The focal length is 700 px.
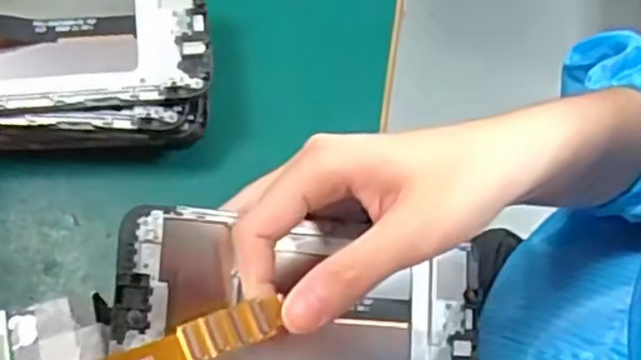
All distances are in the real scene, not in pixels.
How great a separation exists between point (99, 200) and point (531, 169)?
19.1 cm

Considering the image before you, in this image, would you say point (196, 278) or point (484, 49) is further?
point (484, 49)

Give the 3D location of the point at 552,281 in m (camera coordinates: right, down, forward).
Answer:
(0.134, 0.061, 0.428)

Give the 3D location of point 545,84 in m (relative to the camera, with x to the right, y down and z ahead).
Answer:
(0.421, -0.180, 1.406)

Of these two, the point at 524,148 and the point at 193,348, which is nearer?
the point at 193,348

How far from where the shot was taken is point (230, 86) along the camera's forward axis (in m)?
0.449

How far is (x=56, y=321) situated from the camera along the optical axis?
0.890 feet

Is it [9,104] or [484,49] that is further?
[484,49]

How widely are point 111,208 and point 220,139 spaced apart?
14.7 centimetres

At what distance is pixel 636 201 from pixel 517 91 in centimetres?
106.9

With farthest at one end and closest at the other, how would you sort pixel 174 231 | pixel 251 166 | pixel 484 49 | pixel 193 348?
pixel 484 49, pixel 251 166, pixel 174 231, pixel 193 348

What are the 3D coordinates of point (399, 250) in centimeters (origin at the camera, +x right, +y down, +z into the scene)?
(2.8, 2.6, 25.7)

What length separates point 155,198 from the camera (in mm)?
329

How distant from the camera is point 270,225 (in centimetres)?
26.9

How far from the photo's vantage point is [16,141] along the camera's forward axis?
0.315 m

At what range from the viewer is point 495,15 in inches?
53.93

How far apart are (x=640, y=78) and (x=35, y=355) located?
315 mm

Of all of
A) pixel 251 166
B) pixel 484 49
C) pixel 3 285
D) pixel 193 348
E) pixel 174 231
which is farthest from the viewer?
pixel 484 49

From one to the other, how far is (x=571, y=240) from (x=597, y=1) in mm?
1080

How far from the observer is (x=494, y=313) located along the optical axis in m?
0.417

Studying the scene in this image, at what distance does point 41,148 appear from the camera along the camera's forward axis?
1.054 ft

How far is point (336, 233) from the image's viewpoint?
0.984 ft

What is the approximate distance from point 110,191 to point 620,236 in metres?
0.306
